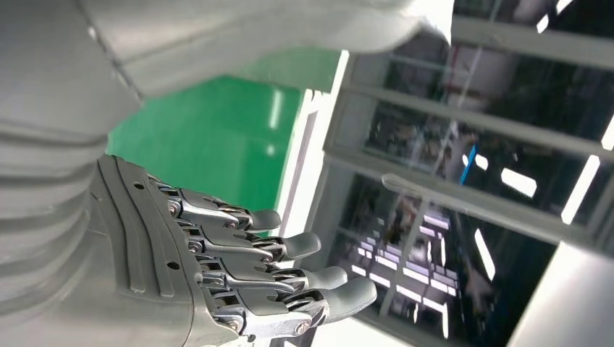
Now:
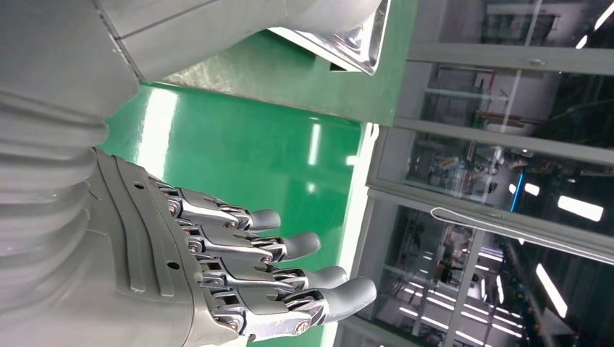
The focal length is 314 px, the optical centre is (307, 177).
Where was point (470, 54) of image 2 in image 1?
hidden
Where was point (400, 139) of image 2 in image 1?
[361, 105]
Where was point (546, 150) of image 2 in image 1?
[495, 127]
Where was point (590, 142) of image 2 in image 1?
[536, 121]
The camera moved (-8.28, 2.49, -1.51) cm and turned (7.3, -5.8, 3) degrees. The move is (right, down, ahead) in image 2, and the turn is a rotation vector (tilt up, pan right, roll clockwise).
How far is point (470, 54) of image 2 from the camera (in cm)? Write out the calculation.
Same point in image 1: hidden, so can't triangulate
Depth ~ 255.8 cm
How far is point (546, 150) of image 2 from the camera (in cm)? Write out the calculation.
Same point in image 1: (495, 127)
Lens distortion: small
With the camera's turn undone = (495, 127) rotated by (-7.3, 5.8, -3) degrees = (536, 154)
Shift in x = 536 - 546 = -10 px
Pixels from centre = 536 - 307 = 229 px
Depth = (focal length * move right - pixels from centre * move ahead) / shift = (314 * (-8.28) - 229 * (-1.51)) / (-10) = (-2599.92 - (-345.79)) / (-10) = -2254.13 / (-10) = 225.4 cm
